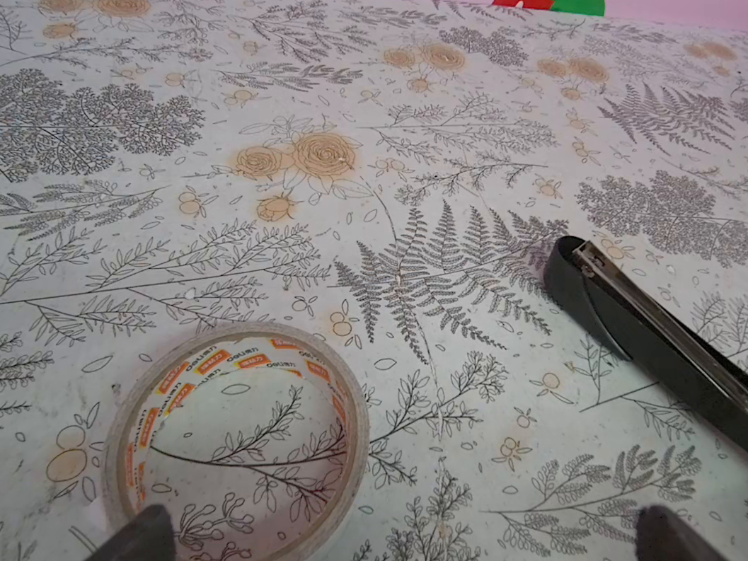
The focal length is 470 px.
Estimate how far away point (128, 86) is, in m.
0.317
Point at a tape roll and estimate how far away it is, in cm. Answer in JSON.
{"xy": [238, 440], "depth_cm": 19.4}
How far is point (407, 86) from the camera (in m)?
0.380
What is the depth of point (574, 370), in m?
0.244
